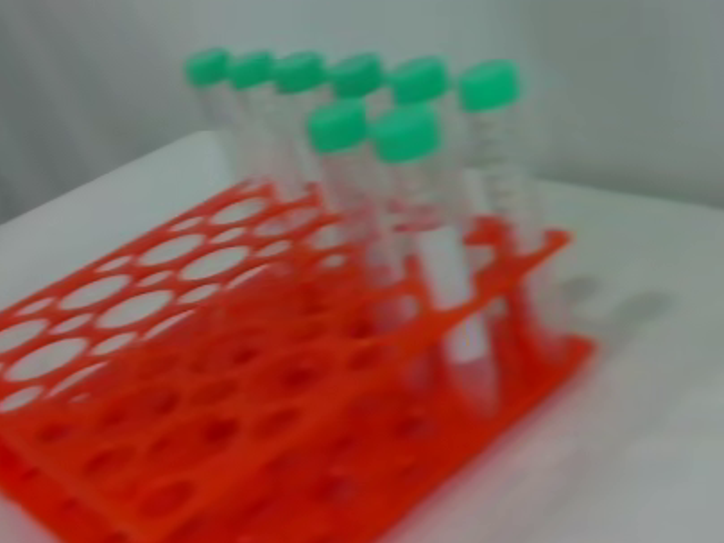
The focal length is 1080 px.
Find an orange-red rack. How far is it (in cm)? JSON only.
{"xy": [196, 405], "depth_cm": 35.4}
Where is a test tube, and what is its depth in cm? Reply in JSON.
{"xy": [405, 133], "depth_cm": 33.8}
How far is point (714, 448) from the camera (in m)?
0.36
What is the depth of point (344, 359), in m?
0.35
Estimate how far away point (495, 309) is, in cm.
39.1
